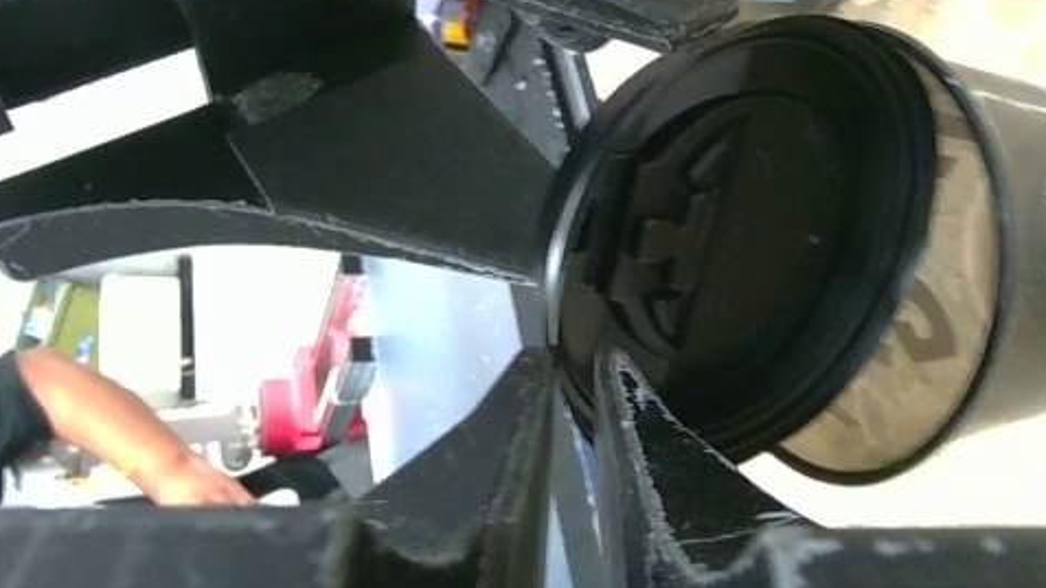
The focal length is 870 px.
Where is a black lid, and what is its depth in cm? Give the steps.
Pixel: (735, 213)
Endpoints: (553, 193), (912, 263)
Apparent span = sqrt((912 - 553)**2 + (263 - 193)**2) = 366 px
Physical span ~ 6.2 cm
Depth = focal length * physical span / apparent span = 870 * 6.2 / 366 = 14.7 cm
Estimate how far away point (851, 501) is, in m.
0.293
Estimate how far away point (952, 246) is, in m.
0.141
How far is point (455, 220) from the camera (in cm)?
17.0
